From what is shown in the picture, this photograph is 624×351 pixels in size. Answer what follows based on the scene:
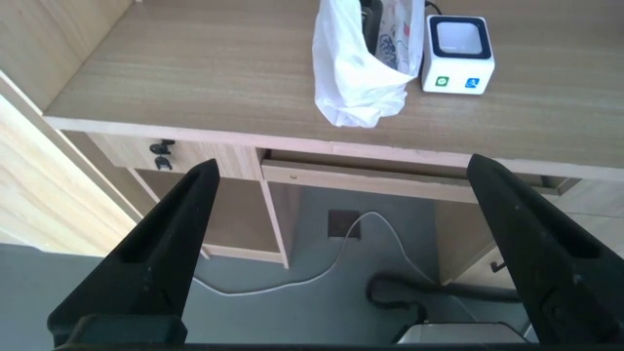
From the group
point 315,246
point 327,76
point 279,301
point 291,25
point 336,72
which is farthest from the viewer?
point 315,246

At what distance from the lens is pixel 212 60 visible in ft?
1.80

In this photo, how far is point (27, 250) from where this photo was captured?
3.642 feet

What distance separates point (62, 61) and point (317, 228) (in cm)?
83.0

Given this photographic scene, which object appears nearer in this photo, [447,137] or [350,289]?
[447,137]

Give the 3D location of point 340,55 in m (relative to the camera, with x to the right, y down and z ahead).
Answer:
(0.038, -0.153, 0.385)

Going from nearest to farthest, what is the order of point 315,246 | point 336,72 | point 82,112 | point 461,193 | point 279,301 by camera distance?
1. point 336,72
2. point 82,112
3. point 461,193
4. point 279,301
5. point 315,246

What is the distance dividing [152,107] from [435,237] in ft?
3.17

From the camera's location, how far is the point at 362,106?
0.41m

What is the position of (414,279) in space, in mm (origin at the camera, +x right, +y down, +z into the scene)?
(340, 305, 1035)

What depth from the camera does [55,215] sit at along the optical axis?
774 mm

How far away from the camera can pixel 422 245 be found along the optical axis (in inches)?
43.24

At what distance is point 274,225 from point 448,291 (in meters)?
0.61

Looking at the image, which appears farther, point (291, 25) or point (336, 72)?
point (291, 25)

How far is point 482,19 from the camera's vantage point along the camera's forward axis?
0.49 metres

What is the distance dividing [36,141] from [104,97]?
0.446ft

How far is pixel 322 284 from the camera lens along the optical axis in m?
1.03

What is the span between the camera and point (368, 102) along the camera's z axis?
0.40 metres

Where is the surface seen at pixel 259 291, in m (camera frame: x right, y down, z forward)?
(-0.153, 0.337, 1.024)

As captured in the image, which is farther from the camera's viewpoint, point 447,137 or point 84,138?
point 84,138

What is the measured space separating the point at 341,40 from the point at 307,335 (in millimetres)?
838

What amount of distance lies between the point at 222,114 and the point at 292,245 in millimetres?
695

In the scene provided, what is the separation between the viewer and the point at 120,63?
1.789 feet
